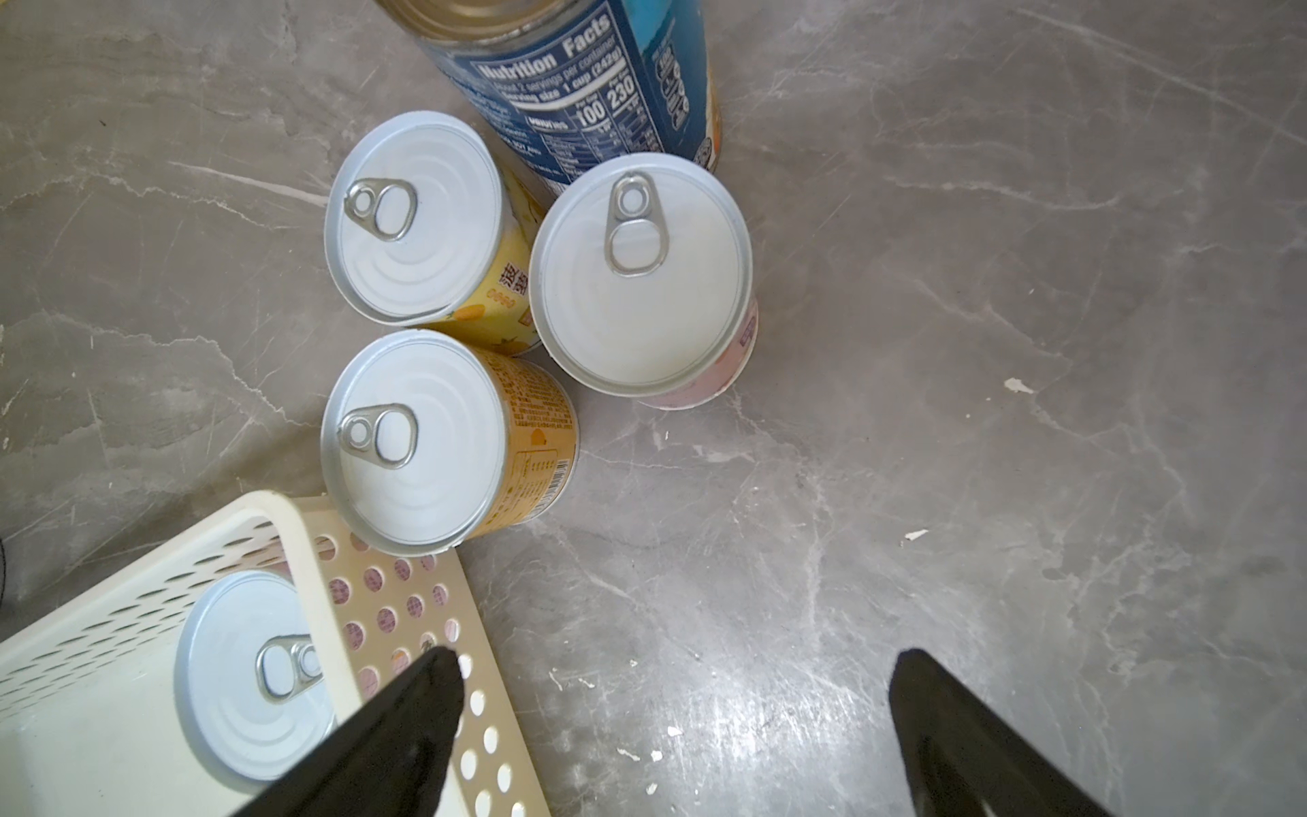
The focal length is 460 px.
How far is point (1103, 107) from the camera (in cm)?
18.4
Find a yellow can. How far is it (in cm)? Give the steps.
Position in the image: (433, 222)
Endpoints: (420, 326), (468, 126)
Apparent size = √((468 - 420)² + (326 - 126)²) = 206 px
Physical size ≈ 7.1 cm
Distance from the camera = focal length · physical size / apparent size = 460 · 7.1 / 206 = 15.9 cm
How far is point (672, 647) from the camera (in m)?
0.20
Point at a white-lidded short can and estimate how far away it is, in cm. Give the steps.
Position in the image: (642, 257)
Endpoints: (628, 155), (654, 405)
Apparent size = √((654 - 628)² + (405 - 155)²) = 251 px
Physical size ≈ 8.0 cm
Distance from the camera = focal length · physical size / apparent size = 460 · 8.0 / 251 = 14.7 cm
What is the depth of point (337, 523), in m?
0.16
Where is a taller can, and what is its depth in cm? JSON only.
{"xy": [587, 80], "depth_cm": 12.5}
